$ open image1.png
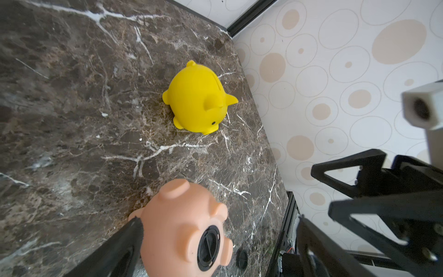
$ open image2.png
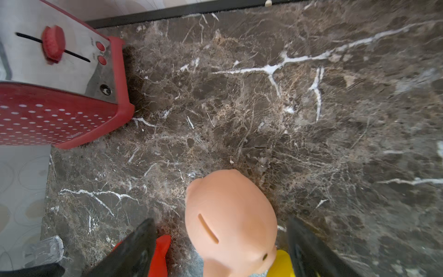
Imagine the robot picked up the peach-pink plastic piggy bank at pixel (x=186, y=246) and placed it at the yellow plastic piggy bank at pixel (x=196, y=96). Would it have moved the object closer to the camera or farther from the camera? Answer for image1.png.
Farther.
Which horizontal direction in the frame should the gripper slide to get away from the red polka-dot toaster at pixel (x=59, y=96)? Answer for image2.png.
Right.
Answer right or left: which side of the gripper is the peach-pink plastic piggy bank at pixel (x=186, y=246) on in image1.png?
Left.
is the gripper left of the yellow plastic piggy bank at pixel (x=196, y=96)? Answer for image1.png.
No.
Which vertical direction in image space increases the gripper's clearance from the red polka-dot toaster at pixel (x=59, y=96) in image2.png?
Down.
